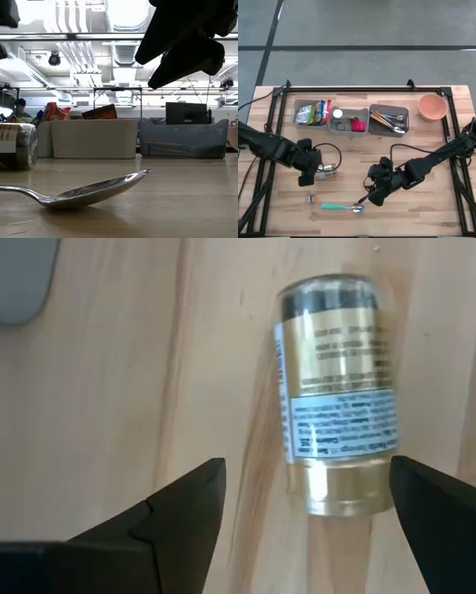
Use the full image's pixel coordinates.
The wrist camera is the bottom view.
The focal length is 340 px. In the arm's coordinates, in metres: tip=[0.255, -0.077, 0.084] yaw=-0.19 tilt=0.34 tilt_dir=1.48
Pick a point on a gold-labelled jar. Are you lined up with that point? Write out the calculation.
Gold-labelled jar: pixel (340, 392)
Spot straight below the gripper: (304, 453)
Gap right in the image: about 0.016 m
Gap up in the image: about 0.027 m
Image right, in the arm's axes = (cos(yaw), sin(yaw)) = (cos(-0.19), sin(-0.19)) = (0.982, -0.189)
Image up, in the arm's axes = (-sin(yaw), cos(yaw)) = (0.189, 0.982)
Move = gap right * image right + gap up * image up = 0.016 * (0.982, -0.189) + 0.027 * (0.189, 0.982) = (0.021, 0.023) m
New position = tip + move = (0.255, -0.077) + (0.021, 0.023) = (0.276, -0.054) m
Distance to move = sqrt(0.021^2 + 0.023^2) = 0.031 m
Lined up (within 0.02 m)? 0.031 >= 0.02, so no
